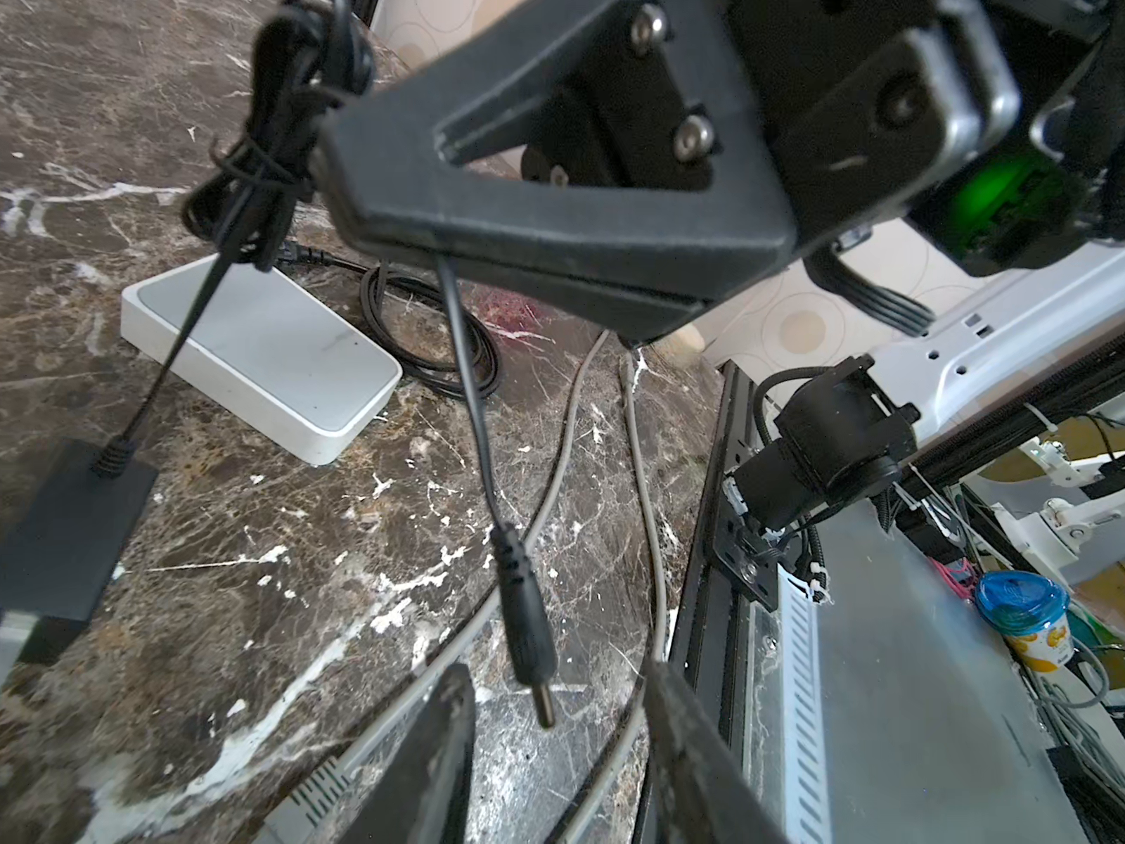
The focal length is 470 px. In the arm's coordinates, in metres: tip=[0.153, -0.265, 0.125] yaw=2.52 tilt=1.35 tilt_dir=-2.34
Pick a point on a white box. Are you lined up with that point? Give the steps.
White box: pixel (263, 366)
Spot straight below the gripper: (360, 818)
Offset right in the picture ≈ -0.096 m
Offset up in the picture ≈ 0.141 m
Picture right, in the arm's axes = (cos(yaw), sin(yaw)) = (cos(2.52), sin(2.52)) = (-0.813, 0.582)
Picture up, in the arm's axes = (-sin(yaw), cos(yaw)) = (-0.582, -0.813)
Move = offset right × picture right + offset up × picture up = -0.096 × (-0.813, 0.582) + 0.141 × (-0.582, -0.813) = (-0.004, -0.171) m
Goal = tip + move = (0.153, -0.265) + (-0.004, -0.171) = (0.149, -0.436) m
Distance to move = √((-0.004)² + (-0.171)²) = 0.171 m
Lined up (within 0.02 m)? 0.171 ≥ 0.02, so no
